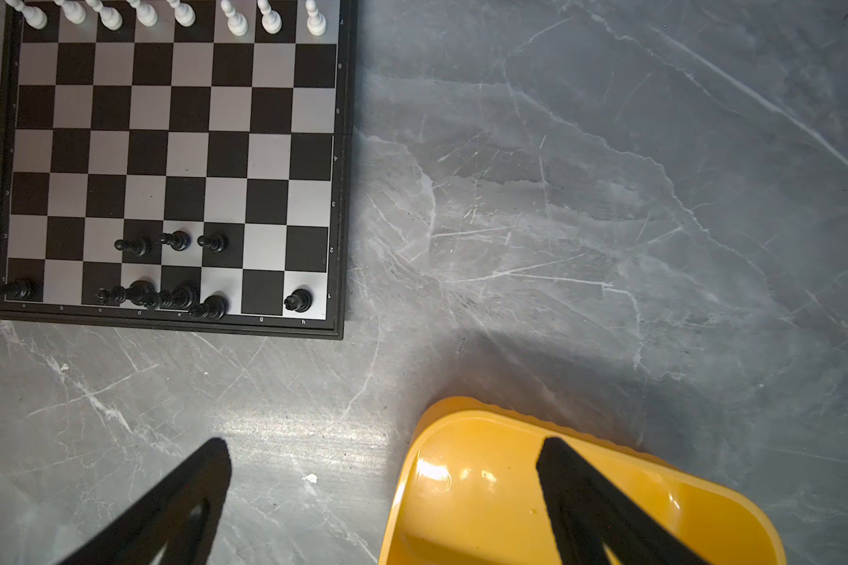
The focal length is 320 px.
> Which side of the gripper, left or right, faces toward the white pawn at pixel [237, 22] in the camera image?
Left
> If you stood where the camera is, facing the same way, which way, right or left, would you turn your head to look straight at the board at pixel [167, 126]?
Left
> Gripper's leading side when heading for the black pawn at pixel [215, 242], camera view: right or left?
Left
> Would a person facing the camera need to reach to their right to get the white pawn at pixel [237, 22]?
Yes
> Fill the blank with left or right so the sentence is incorrect for the camera view: 'The gripper is not to the ___ of the black pawn at pixel [215, 242].'
Right
